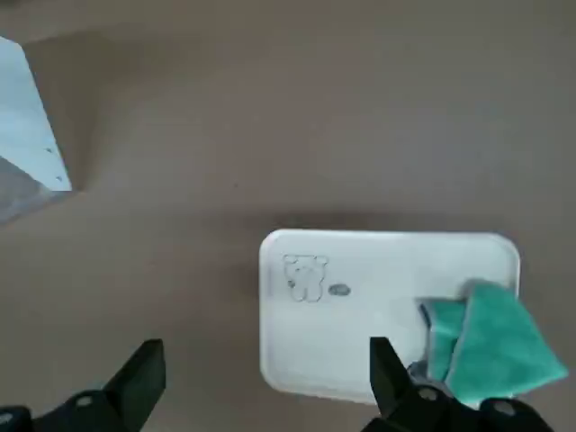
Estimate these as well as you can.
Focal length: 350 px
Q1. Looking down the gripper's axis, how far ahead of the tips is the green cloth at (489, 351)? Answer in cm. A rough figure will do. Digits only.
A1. 21

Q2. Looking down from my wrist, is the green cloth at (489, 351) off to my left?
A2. No.

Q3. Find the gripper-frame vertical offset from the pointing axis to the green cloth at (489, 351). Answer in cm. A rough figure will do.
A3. 12 down

